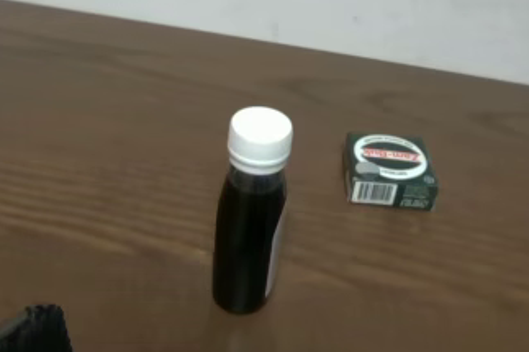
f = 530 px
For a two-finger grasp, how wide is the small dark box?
6.5 centimeters
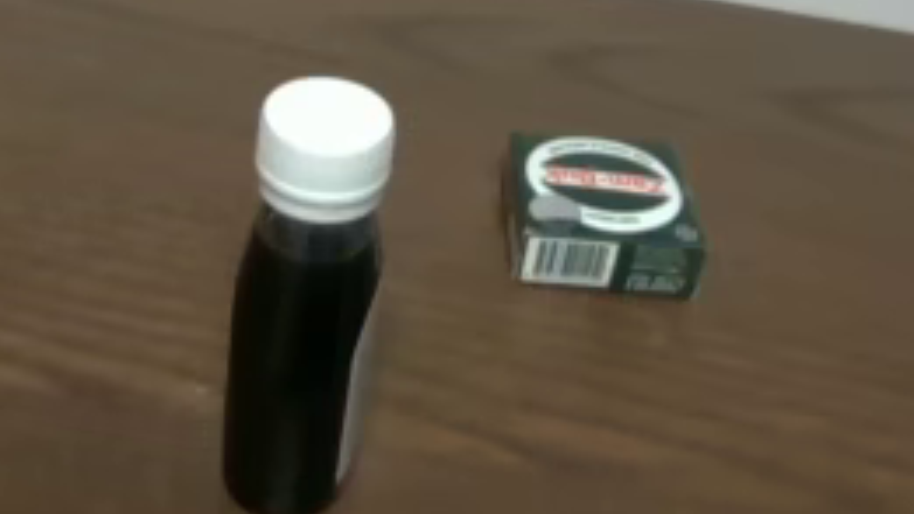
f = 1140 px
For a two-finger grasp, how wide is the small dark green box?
6.6 centimeters
